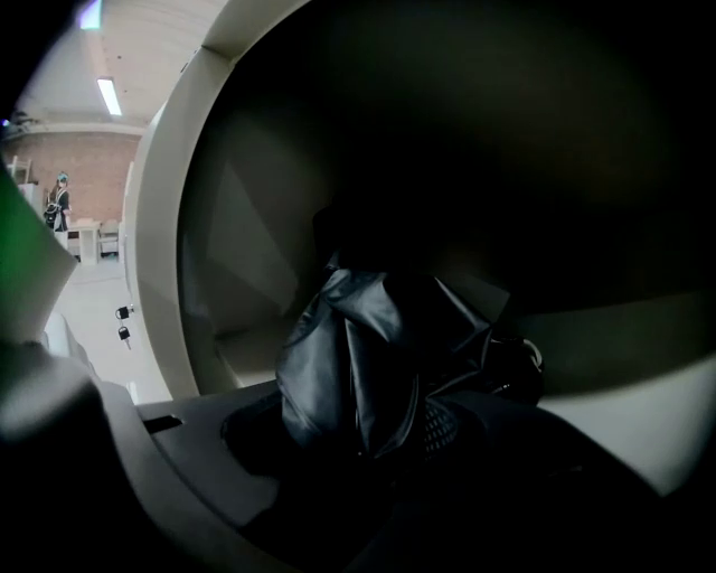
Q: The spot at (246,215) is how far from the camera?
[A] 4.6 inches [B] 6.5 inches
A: A
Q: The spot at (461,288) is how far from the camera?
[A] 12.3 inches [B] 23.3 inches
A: A
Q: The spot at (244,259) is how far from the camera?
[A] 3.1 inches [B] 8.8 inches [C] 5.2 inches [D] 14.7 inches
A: C
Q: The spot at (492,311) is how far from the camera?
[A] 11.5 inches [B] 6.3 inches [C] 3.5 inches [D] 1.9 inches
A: A
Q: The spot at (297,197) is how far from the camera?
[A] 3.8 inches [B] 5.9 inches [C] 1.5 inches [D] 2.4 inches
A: B
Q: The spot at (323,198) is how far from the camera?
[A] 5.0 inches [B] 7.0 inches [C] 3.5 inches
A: B
